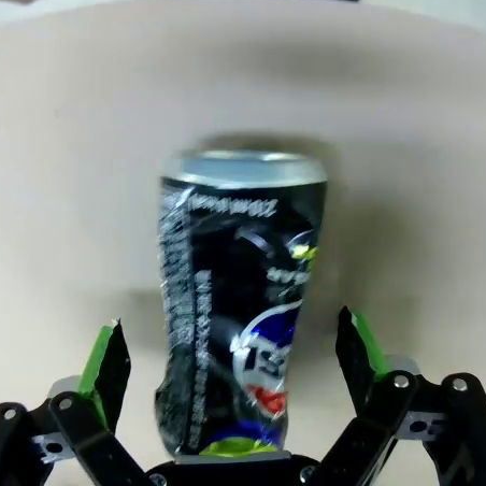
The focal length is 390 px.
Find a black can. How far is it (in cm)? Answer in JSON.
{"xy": [241, 211], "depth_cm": 10.2}
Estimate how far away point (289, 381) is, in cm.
16.2
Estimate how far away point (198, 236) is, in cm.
10.7
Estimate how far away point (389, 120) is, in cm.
12.7
